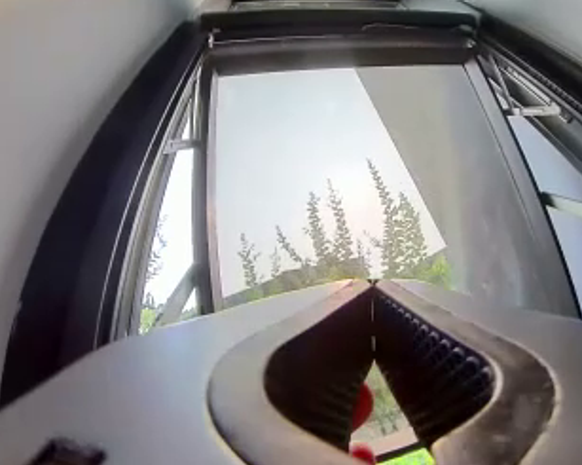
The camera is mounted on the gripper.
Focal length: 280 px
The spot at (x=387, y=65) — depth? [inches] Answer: 22.9
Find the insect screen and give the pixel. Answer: (x=332, y=42)
